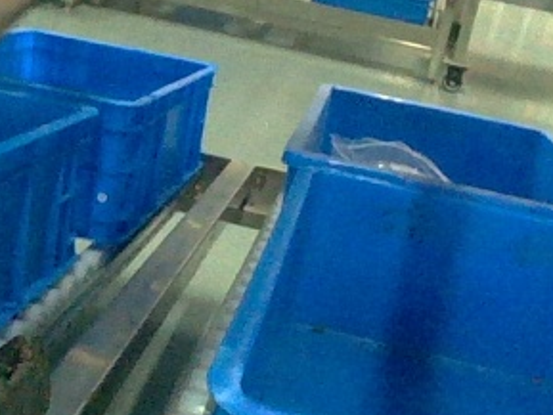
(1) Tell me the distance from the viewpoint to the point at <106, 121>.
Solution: 31.0 in.
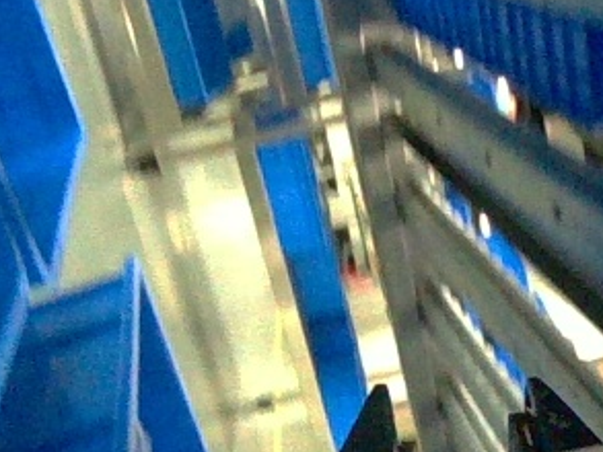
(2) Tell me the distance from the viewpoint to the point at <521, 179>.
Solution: 23.7 in.
